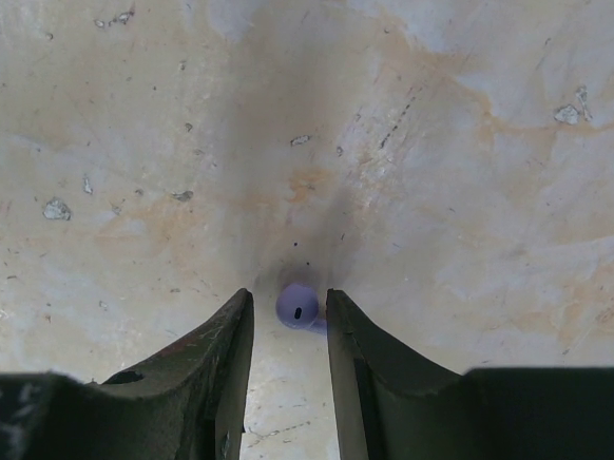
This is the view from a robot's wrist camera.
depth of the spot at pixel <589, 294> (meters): 0.16
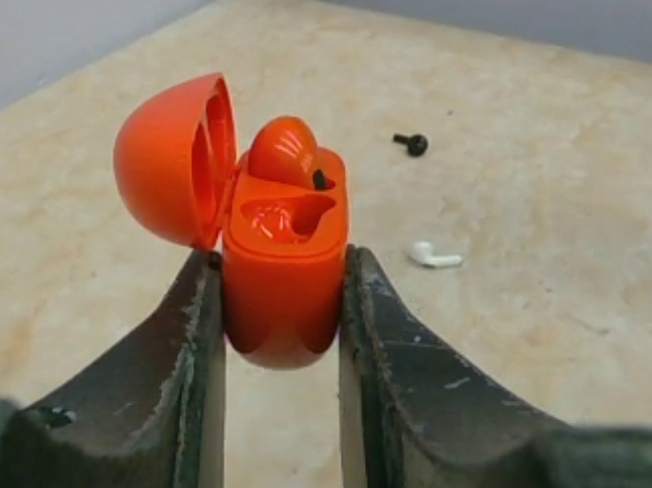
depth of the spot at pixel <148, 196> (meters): 0.12
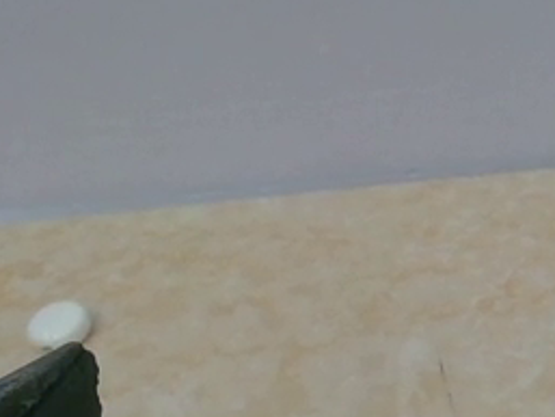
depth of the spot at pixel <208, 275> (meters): 0.72
